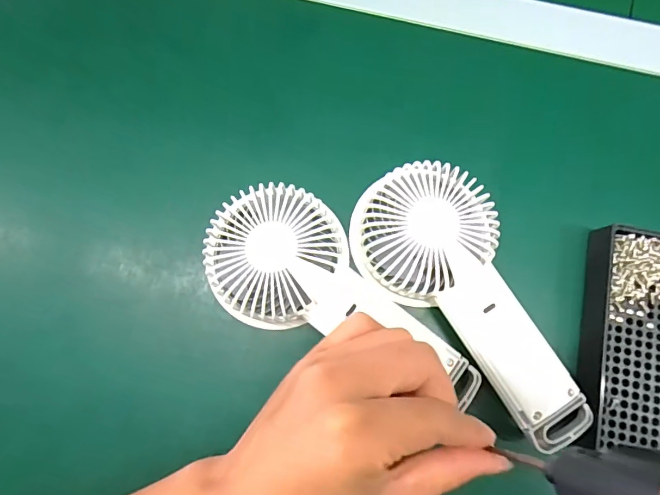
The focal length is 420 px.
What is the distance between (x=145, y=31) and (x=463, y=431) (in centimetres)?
33.9

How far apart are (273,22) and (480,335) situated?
0.265 meters

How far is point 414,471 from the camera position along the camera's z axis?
0.608 feet

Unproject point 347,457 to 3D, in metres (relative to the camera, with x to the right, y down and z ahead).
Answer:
(0.006, 0.075, 0.152)

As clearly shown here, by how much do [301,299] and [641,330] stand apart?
0.671 ft

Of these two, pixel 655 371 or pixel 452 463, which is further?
pixel 655 371

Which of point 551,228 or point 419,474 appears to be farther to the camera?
point 551,228

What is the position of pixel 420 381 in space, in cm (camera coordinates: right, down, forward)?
(4.0, 5.9, 18.8)

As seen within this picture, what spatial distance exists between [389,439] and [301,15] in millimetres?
296

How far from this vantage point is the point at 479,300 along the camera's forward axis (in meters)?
0.241

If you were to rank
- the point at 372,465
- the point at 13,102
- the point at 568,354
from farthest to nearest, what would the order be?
the point at 13,102, the point at 568,354, the point at 372,465

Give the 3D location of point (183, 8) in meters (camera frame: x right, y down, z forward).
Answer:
(-0.110, -0.180, 0.319)

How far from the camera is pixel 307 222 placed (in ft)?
0.845

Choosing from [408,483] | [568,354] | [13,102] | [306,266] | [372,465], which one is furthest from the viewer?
[13,102]

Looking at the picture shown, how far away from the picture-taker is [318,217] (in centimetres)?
26.5

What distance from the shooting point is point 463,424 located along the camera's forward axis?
185mm

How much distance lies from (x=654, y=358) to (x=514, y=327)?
89mm

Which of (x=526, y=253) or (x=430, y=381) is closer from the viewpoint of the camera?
(x=430, y=381)

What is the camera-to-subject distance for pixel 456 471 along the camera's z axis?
0.625 ft

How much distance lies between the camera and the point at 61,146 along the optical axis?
314mm

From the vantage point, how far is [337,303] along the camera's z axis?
241 mm

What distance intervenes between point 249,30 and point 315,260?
0.193 metres

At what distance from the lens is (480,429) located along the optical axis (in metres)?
0.192
